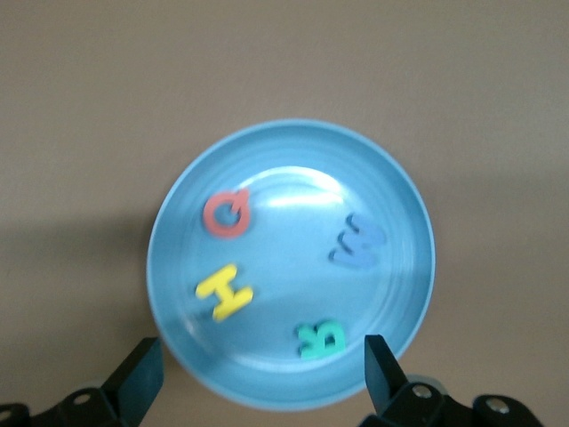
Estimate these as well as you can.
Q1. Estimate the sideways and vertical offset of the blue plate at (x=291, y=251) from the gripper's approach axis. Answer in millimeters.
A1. right 15 millimeters, then up 23 millimeters

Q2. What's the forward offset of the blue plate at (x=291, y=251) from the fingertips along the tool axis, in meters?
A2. around 0.09 meters

